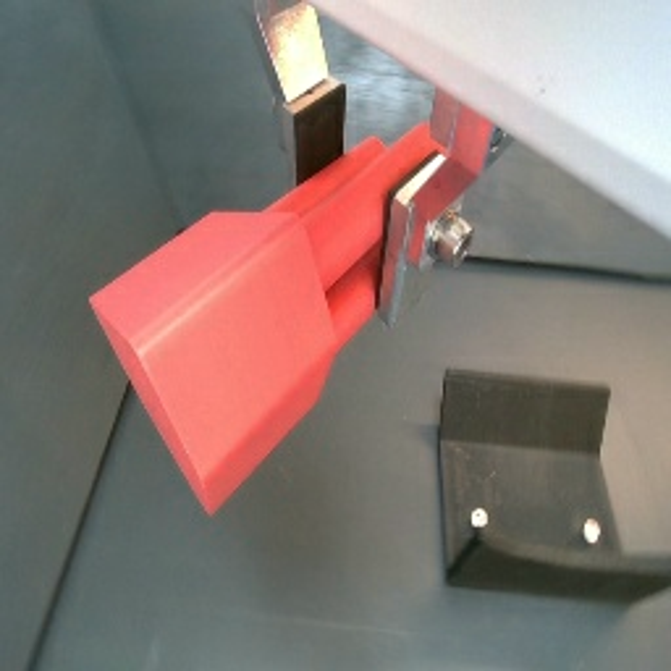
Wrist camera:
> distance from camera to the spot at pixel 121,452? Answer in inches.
12.2
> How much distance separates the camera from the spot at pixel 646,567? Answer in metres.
0.216
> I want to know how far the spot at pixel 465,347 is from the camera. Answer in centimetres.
35.6
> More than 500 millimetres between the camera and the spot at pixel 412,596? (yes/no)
No
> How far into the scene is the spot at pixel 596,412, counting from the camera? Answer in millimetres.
297
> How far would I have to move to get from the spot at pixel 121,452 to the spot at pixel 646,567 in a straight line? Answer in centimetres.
33.9
